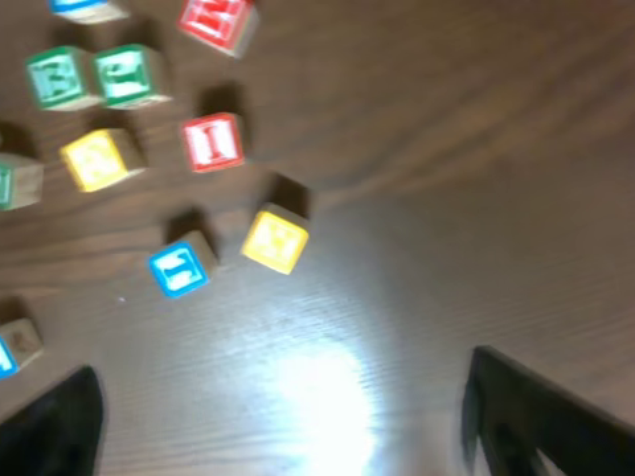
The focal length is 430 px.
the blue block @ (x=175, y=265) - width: 3.2 centimetres
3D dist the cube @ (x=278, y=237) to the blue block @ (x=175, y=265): 6.9 centimetres
